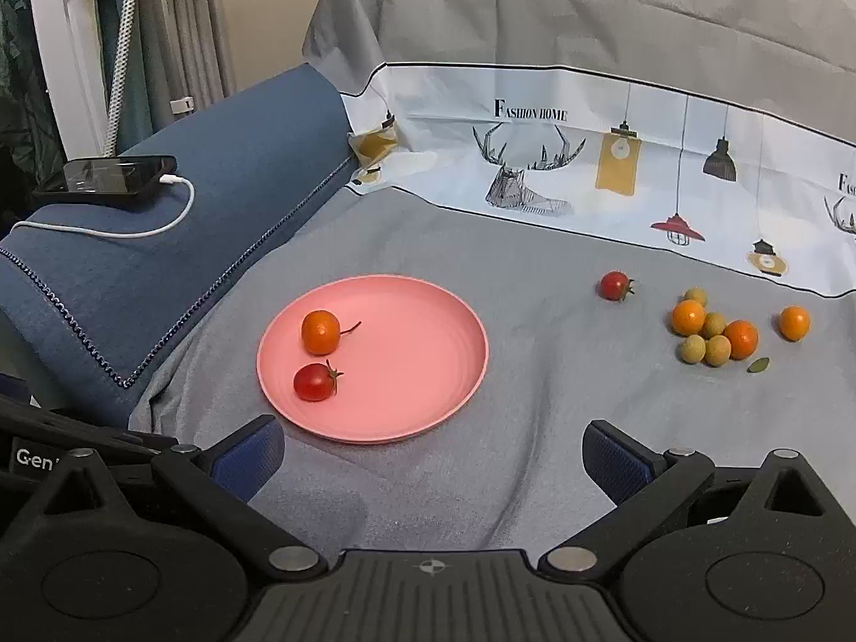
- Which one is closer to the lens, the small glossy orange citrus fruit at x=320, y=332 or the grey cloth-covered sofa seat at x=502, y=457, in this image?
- The grey cloth-covered sofa seat
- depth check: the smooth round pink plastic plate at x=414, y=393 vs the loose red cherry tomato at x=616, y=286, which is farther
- The loose red cherry tomato
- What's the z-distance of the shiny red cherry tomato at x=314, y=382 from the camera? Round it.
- ~0.37 meters
